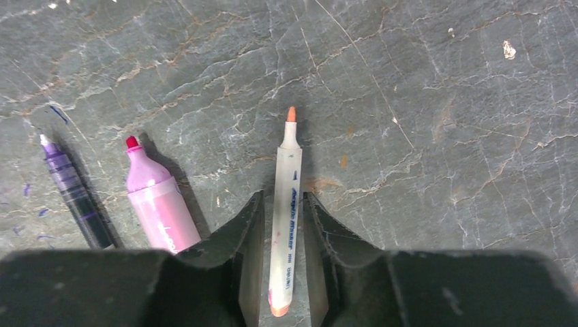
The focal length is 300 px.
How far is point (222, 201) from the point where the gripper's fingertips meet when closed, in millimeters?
34

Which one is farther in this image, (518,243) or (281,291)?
(518,243)

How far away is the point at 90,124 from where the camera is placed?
14.5cm

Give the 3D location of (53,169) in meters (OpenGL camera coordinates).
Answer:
(-0.111, -0.002, -0.138)

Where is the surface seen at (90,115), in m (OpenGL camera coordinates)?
(-0.097, 0.024, -0.144)

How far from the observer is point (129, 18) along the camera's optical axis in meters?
0.138

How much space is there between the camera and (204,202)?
156mm

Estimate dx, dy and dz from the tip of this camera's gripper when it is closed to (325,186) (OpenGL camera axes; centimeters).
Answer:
(2.2, 0.5, -1.1)

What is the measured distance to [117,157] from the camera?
0.149 meters

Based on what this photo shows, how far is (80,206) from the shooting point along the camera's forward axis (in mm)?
144

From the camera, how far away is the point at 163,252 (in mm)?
39

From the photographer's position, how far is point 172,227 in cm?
14.3

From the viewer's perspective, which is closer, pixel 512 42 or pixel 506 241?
pixel 512 42

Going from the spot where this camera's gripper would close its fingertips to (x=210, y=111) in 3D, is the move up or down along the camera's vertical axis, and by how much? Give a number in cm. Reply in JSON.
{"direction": "up", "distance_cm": 4.4}

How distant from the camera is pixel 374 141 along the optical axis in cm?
15.8

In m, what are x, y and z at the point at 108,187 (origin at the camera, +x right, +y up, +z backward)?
(-0.093, -0.012, -0.151)

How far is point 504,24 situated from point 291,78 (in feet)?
0.380

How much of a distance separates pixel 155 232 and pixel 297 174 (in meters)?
0.074

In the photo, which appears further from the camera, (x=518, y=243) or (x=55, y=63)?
(x=518, y=243)

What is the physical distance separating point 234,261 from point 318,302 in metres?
0.036

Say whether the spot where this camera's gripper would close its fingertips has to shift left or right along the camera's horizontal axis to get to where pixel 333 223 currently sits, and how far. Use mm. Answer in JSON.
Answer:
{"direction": "right", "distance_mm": 17}

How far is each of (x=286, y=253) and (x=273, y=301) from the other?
28 millimetres

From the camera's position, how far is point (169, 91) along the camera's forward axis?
14.5cm

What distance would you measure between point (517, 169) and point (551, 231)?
4.7 cm

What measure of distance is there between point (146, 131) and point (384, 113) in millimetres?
123
